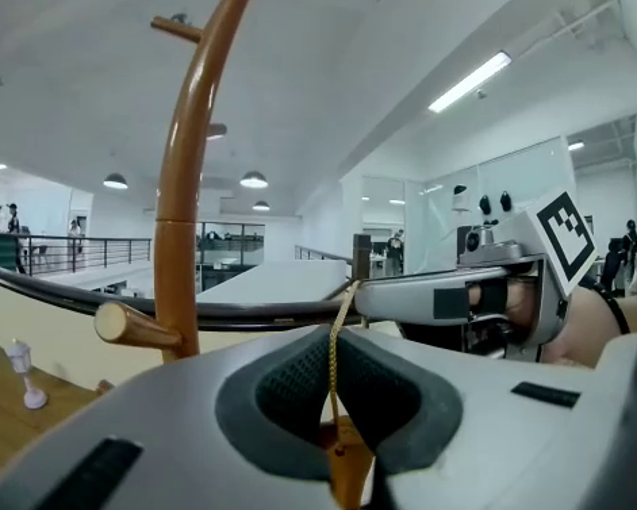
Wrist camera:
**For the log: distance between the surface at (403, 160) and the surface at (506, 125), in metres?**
Approximately 1.93 meters.

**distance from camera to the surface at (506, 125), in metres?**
Approximately 1.67 meters.

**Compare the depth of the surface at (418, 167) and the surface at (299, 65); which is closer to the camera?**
The surface at (299, 65).

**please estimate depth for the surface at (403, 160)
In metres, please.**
Approximately 3.42 meters.

